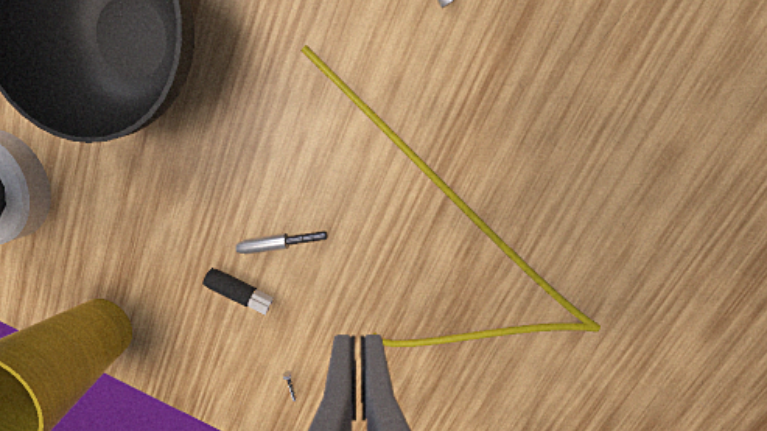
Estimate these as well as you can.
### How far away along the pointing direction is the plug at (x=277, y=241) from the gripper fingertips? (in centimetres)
12.2 centimetres

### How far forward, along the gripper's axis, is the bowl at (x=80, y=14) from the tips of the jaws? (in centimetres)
15.7 centimetres

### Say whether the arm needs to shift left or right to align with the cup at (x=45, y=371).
left

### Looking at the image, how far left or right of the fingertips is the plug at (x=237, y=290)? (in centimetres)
left 8.7 centimetres

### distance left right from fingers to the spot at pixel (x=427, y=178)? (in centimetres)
right 4.7 centimetres

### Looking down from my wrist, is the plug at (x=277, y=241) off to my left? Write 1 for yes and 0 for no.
1

